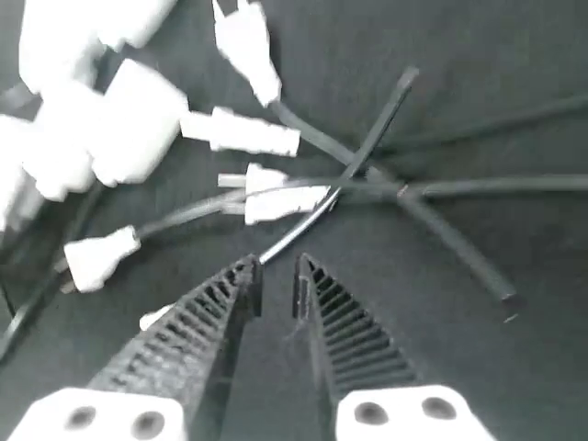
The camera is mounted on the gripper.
**How much larger is the depth of the point at (16, 23) than that of the point at (399, 308)? Report lengths in centimetres. Answer in JSON.**
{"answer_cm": 7.9}

**Give me the range from the camera to the point at (353, 367). Report lengths in centimetres. Answer in JSON.**
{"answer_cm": 8.8}

**How far away does the point at (296, 251) sit from the point where this was shot? Report lengths in centimetres. Answer in JSON.**
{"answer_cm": 18.8}

**i need the depth for the point at (496, 281)
Report lengths in centimetres. Answer in JSON.**
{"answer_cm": 16.2}

**Depth reading at the point at (520, 31)? Report lengths in centimetres. Answer in JSON.**
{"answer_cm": 16.5}

**Tell me the distance from the viewpoint to the point at (305, 25). Report lengths in centimetres. Answer in JSON.**
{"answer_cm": 19.4}

